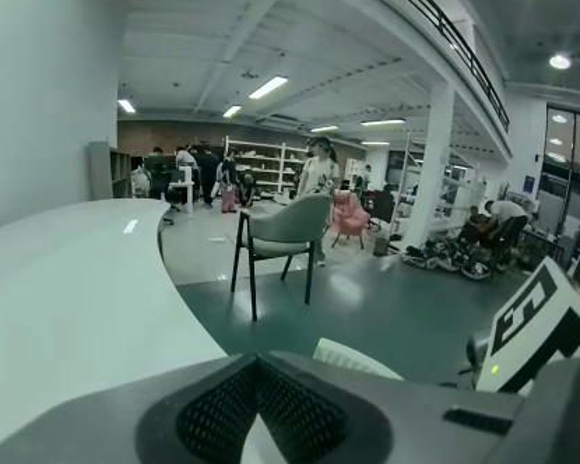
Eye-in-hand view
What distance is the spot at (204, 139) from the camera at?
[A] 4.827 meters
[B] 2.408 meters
[A]

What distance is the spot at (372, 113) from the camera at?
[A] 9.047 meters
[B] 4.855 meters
[B]

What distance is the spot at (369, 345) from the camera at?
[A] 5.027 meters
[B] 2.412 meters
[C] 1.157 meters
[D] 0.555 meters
[C]

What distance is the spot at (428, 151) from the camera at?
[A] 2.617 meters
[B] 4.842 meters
[A]

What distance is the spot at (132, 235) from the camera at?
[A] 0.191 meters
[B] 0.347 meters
[B]

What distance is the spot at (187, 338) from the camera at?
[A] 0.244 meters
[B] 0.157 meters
[B]

